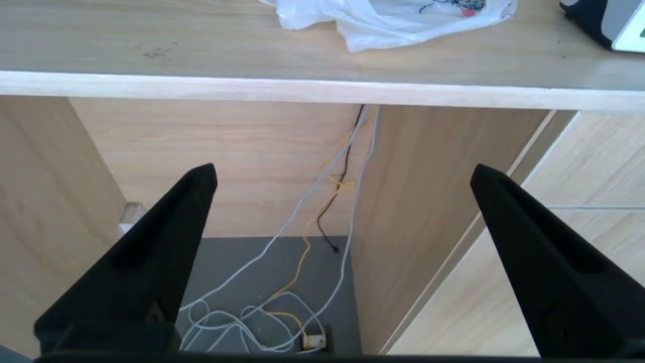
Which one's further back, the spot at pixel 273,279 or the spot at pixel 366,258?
the spot at pixel 273,279

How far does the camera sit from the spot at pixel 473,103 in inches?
10.6 inches or so.

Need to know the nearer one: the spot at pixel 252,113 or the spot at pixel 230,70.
The spot at pixel 230,70 is the nearer one.

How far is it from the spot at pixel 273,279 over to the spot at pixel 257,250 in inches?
Around 5.0 inches, point to point.

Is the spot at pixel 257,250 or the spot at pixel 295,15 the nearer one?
The spot at pixel 295,15, it seems.

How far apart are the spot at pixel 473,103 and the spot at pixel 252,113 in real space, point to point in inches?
About 26.4 inches.

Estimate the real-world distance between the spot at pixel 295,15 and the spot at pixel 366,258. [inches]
It's about 31.3 inches.

